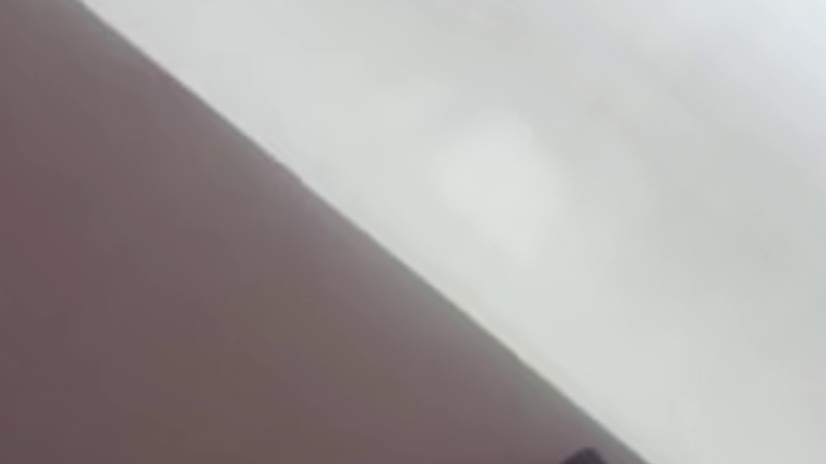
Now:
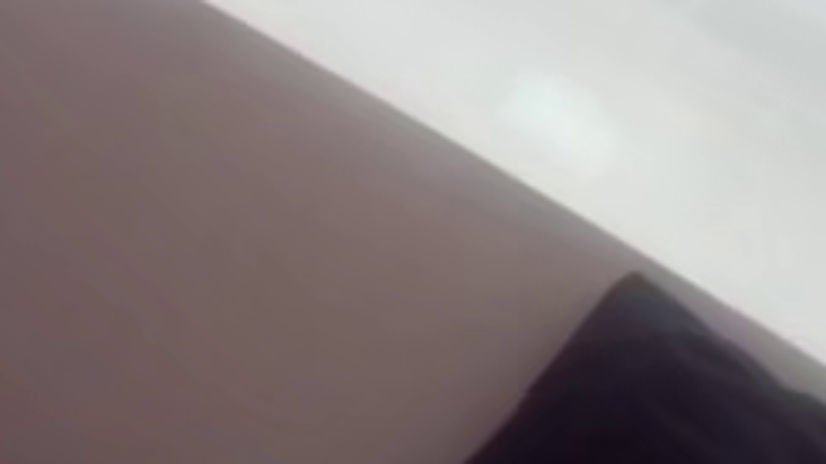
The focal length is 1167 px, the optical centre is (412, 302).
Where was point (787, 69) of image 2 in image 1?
[775, 251]
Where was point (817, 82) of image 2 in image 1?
[804, 270]
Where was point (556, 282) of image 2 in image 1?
[502, 450]
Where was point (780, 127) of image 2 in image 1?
[756, 305]
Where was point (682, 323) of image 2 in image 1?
out of view
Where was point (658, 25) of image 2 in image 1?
[649, 183]
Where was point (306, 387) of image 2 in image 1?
out of view
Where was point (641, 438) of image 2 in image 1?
out of view
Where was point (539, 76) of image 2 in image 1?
[516, 210]
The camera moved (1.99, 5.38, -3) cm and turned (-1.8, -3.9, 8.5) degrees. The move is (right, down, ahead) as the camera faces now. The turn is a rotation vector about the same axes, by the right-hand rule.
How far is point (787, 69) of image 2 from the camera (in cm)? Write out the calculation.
Match in image 1: (775, 251)
Lens distortion: too large to triangulate
Depth ≈ 63.9 cm
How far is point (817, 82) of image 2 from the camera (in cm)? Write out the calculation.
Match in image 1: (804, 270)
Lens distortion: too large to triangulate
Depth ≈ 63.5 cm
